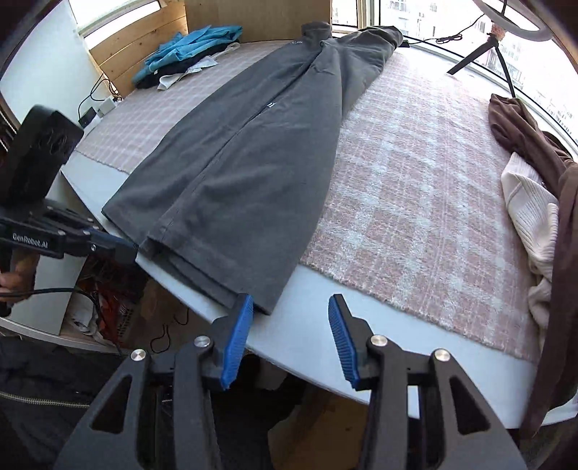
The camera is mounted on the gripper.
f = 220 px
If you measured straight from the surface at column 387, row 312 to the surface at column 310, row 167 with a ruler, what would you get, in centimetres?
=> about 13.2 cm
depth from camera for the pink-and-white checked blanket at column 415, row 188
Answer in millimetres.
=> about 176 mm
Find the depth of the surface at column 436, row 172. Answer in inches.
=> about 7.1 in
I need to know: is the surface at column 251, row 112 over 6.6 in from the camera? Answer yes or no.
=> yes
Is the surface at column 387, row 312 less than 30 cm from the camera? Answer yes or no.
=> yes
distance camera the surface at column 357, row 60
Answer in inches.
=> about 11.3 in
